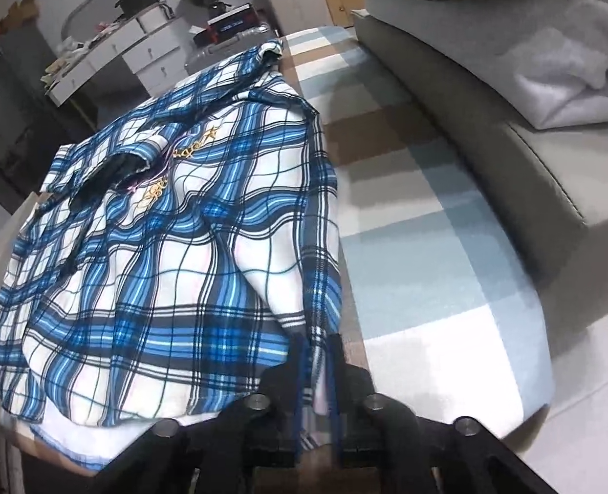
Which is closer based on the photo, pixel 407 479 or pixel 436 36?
pixel 407 479

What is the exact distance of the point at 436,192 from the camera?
0.160m

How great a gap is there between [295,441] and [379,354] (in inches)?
2.56

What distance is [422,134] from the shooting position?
0.193 metres

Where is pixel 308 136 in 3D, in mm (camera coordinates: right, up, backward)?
(3, 88, -230)

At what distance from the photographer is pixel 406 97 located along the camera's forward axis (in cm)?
22.9

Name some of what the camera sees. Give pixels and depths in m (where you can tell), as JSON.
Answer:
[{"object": "shirt", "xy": [168, 265]}, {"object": "grey sofa", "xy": [549, 177], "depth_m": 0.084}]

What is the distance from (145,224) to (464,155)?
0.247 meters

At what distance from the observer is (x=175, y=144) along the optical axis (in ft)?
1.017

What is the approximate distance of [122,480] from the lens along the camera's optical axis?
0.043 meters

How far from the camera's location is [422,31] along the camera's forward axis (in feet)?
0.503

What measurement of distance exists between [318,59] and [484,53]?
293 millimetres

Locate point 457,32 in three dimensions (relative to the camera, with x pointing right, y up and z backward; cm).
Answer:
(8.1, 11.7, -11.7)

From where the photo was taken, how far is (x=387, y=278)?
141mm

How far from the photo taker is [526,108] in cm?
9.1

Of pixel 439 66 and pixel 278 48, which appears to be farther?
pixel 278 48

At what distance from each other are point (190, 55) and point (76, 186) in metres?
1.281

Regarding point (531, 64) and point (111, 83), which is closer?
point (531, 64)
